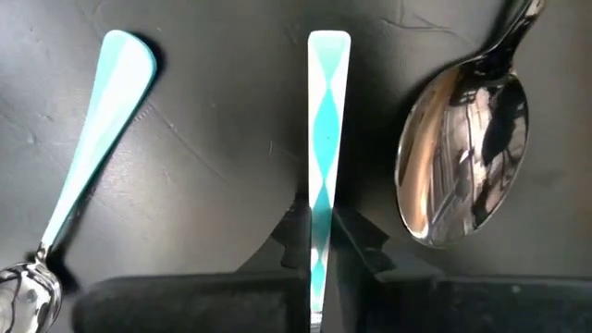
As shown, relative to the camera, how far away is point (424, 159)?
0.090m

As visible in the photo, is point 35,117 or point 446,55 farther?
point 35,117

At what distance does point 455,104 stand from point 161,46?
0.286 ft

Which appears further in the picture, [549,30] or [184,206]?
[184,206]

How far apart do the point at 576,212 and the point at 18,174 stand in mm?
198

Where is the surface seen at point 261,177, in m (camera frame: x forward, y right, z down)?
(0.102, -0.012, 0.003)

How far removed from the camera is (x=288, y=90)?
0.295 feet

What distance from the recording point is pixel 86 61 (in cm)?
9.4

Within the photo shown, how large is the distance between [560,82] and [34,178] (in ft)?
0.583

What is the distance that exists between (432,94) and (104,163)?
0.367 ft

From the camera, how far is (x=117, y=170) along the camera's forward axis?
108 millimetres

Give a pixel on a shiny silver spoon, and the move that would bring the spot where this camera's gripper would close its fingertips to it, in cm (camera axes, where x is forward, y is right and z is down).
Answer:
[462, 153], offset (-2.1, 3.8, -2.3)

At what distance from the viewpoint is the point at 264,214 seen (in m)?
0.108

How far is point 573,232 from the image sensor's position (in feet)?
0.317

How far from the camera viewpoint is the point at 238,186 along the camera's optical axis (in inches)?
4.13

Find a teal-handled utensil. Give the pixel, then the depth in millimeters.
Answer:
(326, 139), 90 millimeters

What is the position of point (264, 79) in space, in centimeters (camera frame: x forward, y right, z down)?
(8.9, -1.0, -2.6)

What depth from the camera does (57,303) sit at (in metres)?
0.132

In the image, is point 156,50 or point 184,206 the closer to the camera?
point 156,50
